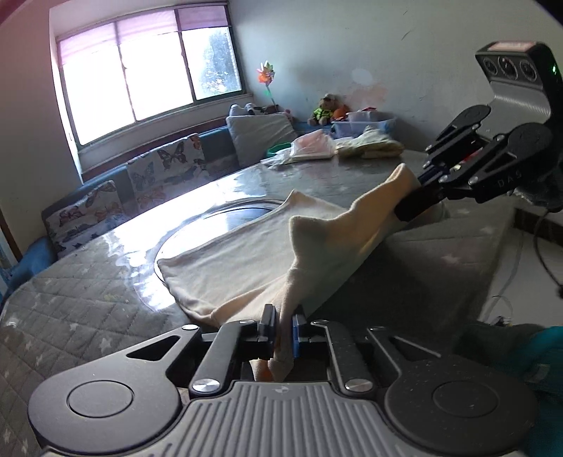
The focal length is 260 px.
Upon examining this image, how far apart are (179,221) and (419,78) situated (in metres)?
1.77

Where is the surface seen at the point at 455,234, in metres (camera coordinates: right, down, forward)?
(0.242, -0.017, 0.309)

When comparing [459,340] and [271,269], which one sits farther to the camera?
[271,269]

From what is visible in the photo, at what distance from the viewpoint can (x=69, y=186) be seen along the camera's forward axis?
1.46 metres

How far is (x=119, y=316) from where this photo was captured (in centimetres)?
29.6

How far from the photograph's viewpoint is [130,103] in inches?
82.76

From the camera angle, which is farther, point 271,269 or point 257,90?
point 257,90

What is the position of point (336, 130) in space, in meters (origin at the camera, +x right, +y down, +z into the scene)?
(0.403, -0.884, 1.819)

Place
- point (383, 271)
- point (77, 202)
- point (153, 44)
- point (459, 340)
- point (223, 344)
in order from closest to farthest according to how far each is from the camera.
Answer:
1. point (223, 344)
2. point (459, 340)
3. point (383, 271)
4. point (77, 202)
5. point (153, 44)

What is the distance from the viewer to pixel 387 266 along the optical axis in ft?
0.95

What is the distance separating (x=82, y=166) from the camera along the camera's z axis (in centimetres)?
184.9

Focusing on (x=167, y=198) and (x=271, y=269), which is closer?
(x=271, y=269)

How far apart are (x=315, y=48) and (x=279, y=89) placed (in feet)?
2.21

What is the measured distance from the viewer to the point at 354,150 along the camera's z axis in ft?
2.17

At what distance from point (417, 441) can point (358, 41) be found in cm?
223.2

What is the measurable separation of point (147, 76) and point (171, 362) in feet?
10.18

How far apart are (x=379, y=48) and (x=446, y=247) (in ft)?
6.18

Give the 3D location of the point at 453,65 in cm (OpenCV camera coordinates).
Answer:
(107.8, -114.5, 107.9)

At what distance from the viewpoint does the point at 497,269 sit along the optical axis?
23.5cm

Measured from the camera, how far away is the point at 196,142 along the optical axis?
184.6 cm

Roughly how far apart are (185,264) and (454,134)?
1.251ft

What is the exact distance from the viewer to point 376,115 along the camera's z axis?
5.337 ft

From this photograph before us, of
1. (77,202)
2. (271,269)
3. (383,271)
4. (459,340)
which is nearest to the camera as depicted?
(459,340)
